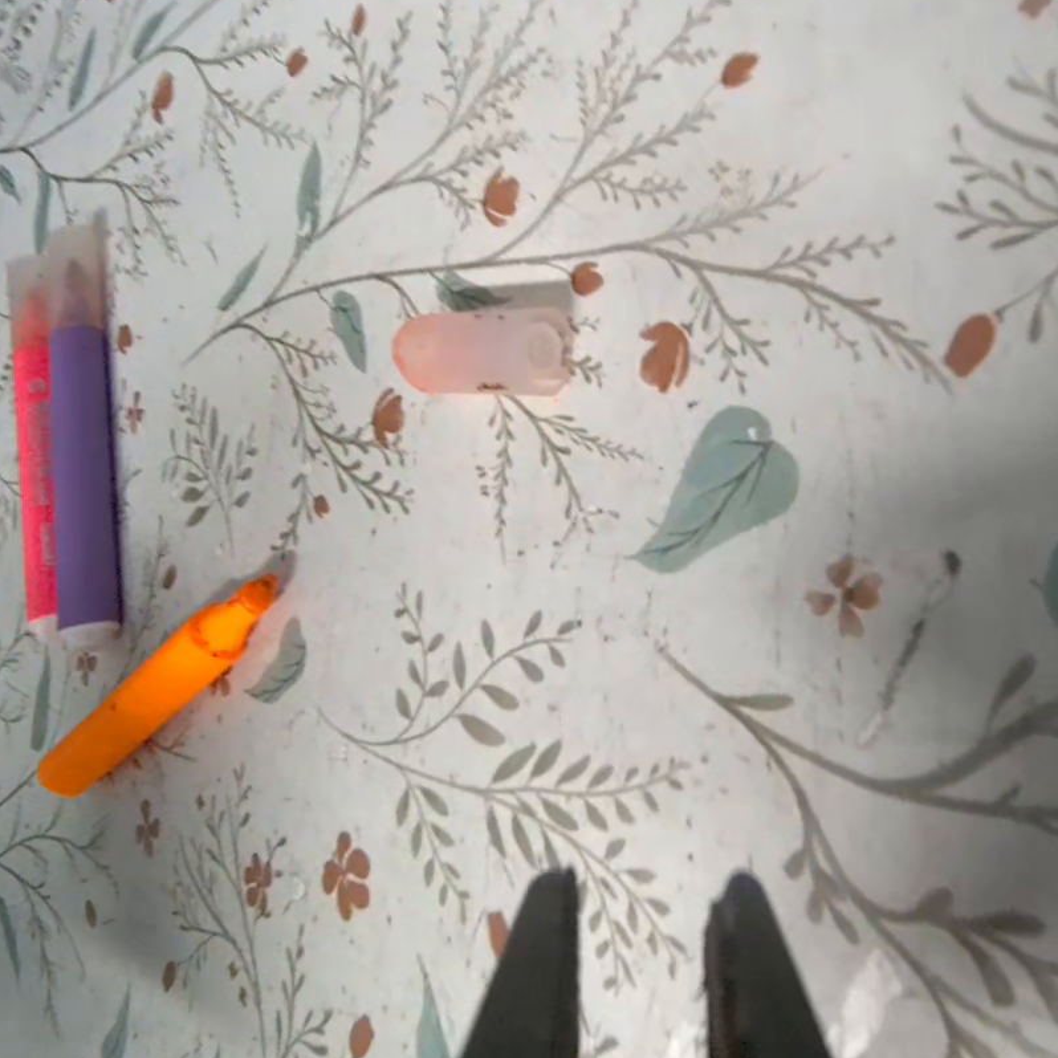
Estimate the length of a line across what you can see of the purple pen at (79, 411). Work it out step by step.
True size ≈ 13.6 cm
Opposite edges: (71, 226), (91, 644)
Apparent size = sqrt((91 - 71)^2 + (644 - 226)^2) = 418 px
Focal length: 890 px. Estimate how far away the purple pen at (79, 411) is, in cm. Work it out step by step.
Depth = focal length * true size / apparent size = 890 * 13.6 / 418 = 29.0 cm
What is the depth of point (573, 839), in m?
0.156
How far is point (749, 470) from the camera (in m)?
0.143
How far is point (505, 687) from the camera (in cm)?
17.0
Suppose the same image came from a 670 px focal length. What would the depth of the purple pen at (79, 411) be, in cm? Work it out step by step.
Depth = focal length * true size / apparent size = 670 * 13.6 / 418 = 21.8 cm
